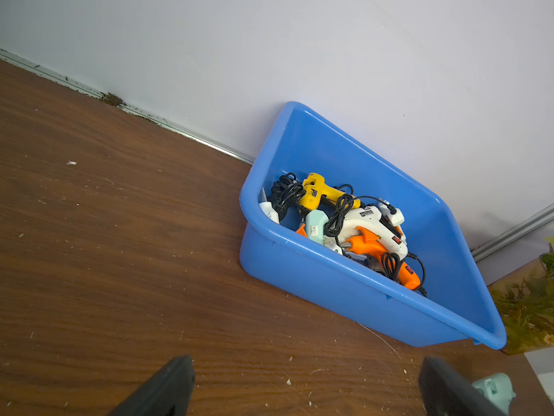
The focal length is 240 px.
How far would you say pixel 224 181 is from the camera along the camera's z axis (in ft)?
1.39

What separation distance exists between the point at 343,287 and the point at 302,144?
10.99 inches

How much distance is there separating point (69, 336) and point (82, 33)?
0.40 meters

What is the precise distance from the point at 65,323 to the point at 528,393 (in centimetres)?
77.4

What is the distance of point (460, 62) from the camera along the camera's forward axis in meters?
0.37

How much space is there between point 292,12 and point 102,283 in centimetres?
39.6

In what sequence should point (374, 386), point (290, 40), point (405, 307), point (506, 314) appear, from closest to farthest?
point (405, 307)
point (374, 386)
point (290, 40)
point (506, 314)

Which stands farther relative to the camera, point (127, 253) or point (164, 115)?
point (164, 115)

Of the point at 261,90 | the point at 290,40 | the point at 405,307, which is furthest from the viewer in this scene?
the point at 261,90

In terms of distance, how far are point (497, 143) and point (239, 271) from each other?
56.4 centimetres

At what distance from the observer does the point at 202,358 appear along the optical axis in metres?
0.25

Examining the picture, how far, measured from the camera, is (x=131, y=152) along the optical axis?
386mm

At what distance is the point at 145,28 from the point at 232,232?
30.3 centimetres

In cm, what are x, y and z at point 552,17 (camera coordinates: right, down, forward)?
(40.0, -25.9, 32.5)

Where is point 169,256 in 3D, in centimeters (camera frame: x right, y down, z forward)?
(-13.0, 5.7, 30.5)

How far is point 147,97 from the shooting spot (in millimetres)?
453

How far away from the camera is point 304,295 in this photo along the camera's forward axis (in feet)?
1.06

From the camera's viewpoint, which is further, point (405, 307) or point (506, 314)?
point (506, 314)

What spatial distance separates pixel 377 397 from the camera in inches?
11.49

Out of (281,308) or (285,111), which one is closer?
(281,308)

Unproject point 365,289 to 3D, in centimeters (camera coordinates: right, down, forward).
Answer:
(10.5, 9.1, 26.7)

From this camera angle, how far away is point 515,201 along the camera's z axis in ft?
1.83

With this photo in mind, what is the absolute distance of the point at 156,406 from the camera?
0.230ft
